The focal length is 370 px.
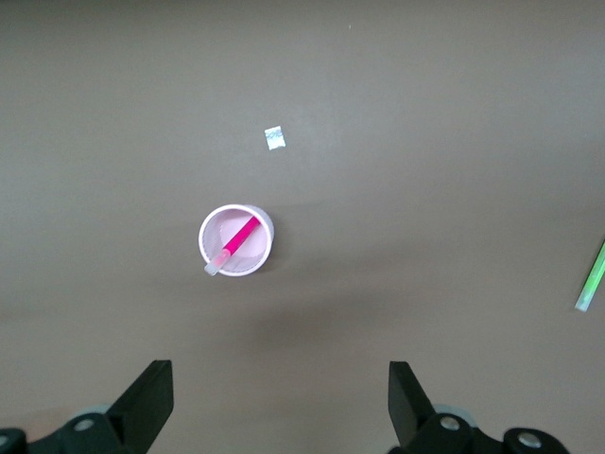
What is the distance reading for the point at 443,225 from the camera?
55.2cm

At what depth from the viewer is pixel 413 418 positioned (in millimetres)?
115

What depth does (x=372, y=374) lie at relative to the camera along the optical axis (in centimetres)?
57.9

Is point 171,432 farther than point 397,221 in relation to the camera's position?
Yes

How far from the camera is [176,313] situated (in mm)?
562

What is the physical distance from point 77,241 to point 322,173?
38.2 centimetres

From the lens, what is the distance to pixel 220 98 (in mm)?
524

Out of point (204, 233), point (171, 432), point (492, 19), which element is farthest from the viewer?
point (171, 432)

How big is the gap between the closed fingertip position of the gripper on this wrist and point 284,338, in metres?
0.419

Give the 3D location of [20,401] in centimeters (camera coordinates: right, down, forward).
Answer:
(-45.1, 26.9, 57.6)

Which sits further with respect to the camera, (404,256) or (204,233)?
(404,256)

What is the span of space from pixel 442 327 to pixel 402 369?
479 millimetres

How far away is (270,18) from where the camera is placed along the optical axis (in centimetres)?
51.2

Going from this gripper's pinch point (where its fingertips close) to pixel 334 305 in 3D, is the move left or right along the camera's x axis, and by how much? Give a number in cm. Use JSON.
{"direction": "right", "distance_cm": 5.5}

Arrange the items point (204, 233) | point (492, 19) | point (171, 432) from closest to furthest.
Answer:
1. point (204, 233)
2. point (492, 19)
3. point (171, 432)

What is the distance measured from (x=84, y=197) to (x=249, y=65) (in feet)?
1.013

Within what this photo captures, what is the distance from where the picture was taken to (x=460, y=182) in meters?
0.545

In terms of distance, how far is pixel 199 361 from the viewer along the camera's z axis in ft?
1.878

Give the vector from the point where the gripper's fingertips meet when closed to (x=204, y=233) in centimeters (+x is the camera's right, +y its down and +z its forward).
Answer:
(-11.6, -6.0, 29.4)

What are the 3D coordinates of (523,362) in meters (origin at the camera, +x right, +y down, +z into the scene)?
(0.349, 0.211, 0.581)

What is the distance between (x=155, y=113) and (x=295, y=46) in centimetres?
22.2

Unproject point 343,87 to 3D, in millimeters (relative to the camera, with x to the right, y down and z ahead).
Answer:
(55, -206, 525)

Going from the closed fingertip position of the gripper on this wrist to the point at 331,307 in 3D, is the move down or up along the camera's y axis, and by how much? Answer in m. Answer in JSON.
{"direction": "down", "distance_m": 0.056}

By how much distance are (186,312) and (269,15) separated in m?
0.451

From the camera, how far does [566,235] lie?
557 mm

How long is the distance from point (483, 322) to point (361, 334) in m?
0.193

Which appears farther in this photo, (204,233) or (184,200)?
(184,200)
